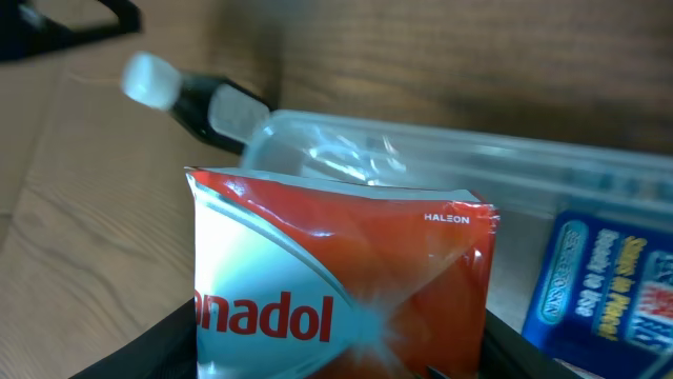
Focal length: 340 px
If I'm looking through this camera, how far away is the spot at [150, 233]?
37 cm

Tell me which of the spot at [292, 118] and the dark bottle at [201, 100] sits nearer to the lens.
the spot at [292, 118]

Checking: how far is the dark bottle at [201, 100] from the spot at [541, 127]?
22 cm

Is the spot at [541, 127] out past 40 cm from the camera? True or false?
false

Any idea how far the spot at [435, 341] is from the spot at [183, 121]?
23 cm

How far into the scene is the spot at [435, 341], counting from the camera?
7 cm

What's the depth of the spot at [414, 298] in this frame?
7 cm

